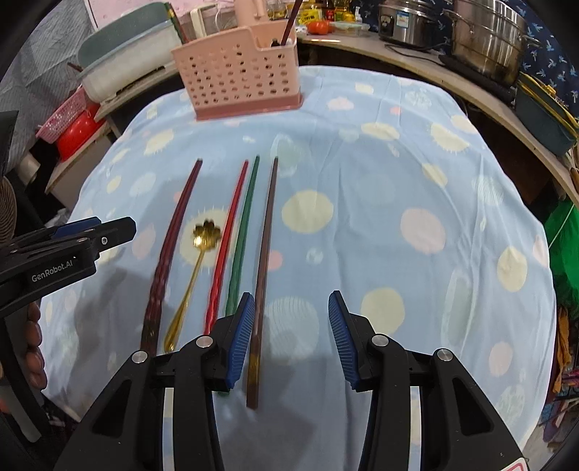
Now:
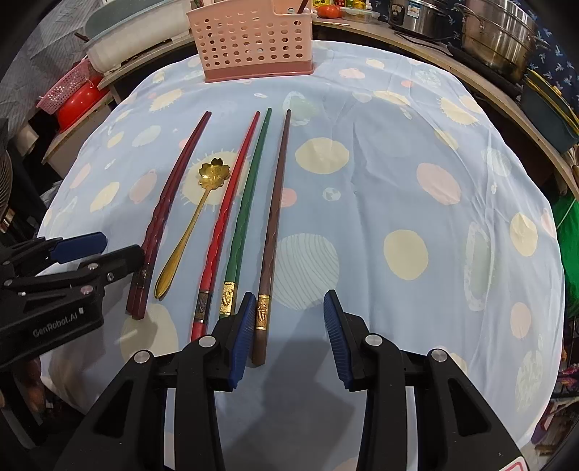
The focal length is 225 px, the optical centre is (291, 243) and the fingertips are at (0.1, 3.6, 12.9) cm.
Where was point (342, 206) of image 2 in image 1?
[323, 268]
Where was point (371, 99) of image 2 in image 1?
[358, 137]
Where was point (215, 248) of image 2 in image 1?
[212, 313]
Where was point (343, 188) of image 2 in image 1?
[325, 248]
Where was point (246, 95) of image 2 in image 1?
[234, 139]
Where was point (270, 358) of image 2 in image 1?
[262, 405]
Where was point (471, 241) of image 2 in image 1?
[452, 288]
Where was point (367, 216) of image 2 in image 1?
[347, 277]
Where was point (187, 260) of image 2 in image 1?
[188, 324]
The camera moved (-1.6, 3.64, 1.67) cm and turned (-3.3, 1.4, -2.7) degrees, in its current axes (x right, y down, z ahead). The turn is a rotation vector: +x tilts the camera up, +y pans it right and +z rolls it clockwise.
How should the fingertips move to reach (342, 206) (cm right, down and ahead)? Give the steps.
Same point in image 1: (323, 268)
Lens distortion: small
With the camera's turn undone = (323, 268) rotated by (3.3, -1.4, 2.7) degrees = (316, 256)
Disparity in y = 256 − 206 = 50 px
Pixels from centre = 256 − 243 = 13 px
Depth = (focal length × move down − pixels from centre × move ahead) / disparity = (225 × 3.64 − 13 × 1.67) / 50 = (819 − 21.71) / 50 = 797.29 / 50 = 15.9 cm
Right of the camera = (x − centre x) × depth / focal length = (342 − 291) × 15.9 / 225 = 3.6 cm
Down from the camera = (y − centre y) × depth / focal length = (206 − 243) × 15.9 / 225 = -2.6 cm
From the fingertips = (right, down, depth) − fingertips = (3.6, -2.6, 15.9) − (0.1, 3.6, 12.9) = (3.5, -6.2, 3.0) cm
Between the fingers? no
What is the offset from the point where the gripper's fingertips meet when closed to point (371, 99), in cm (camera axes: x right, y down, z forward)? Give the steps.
Same point in image 1: (358, 137)
Lens distortion: too large to triangulate
Depth ≈ 21.8 cm
Right of the camera ≈ 9.7 cm
Down from the camera ≈ -17.4 cm
From the fingertips = (right, down, depth) − fingertips = (9.7, -17.4, 21.8) − (0.1, 3.6, 12.9) = (9.6, -21.0, 8.9) cm
Between the fingers? no
